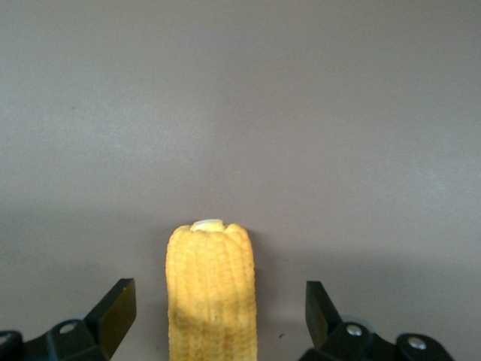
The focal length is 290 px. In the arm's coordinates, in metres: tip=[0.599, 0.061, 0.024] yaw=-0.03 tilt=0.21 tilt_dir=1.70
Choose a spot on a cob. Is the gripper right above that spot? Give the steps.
Cob: at (210, 289)
Going straight down, the gripper lands at: (223, 287)
Gap right in the image ≈ -0.005 m
Gap up in the image ≈ 0.002 m
Image right, in the arm's axes = (cos(yaw), sin(yaw)) = (cos(-0.03), sin(-0.03)) = (1.000, -0.030)
Image up, in the arm's axes = (-sin(yaw), cos(yaw)) = (0.030, 1.000)
Move = gap right × image right + gap up × image up = -0.005 × (1.000, -0.030) + 0.002 × (0.030, 1.000) = (-0.005, 0.002) m
New position = tip + move = (0.599, 0.061) + (-0.005, 0.002) = (0.594, 0.063) m
Distance to move = √((-0.005)² + 0.002²) = 0.005 m
Lined up (within 0.02 m)? 0.005 < 0.02, so yes
